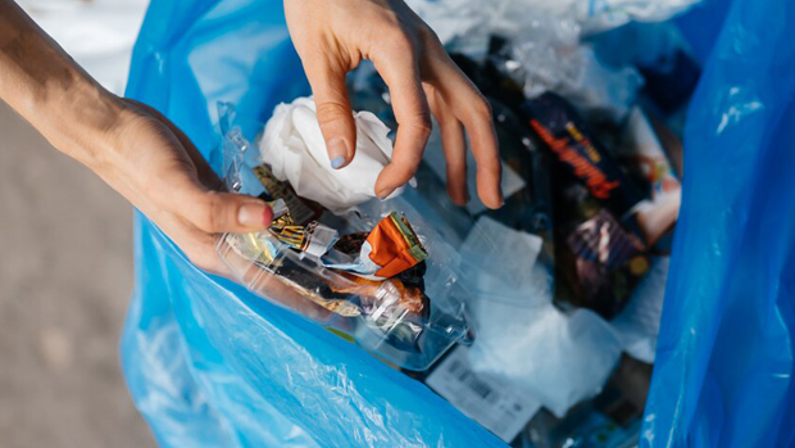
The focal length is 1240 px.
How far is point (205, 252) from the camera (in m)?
0.659
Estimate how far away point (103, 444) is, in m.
1.079
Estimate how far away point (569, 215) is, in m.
0.830
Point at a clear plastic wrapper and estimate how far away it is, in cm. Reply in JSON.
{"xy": [343, 268], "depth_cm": 65.9}
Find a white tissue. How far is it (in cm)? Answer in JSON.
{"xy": [531, 322], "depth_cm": 78.8}
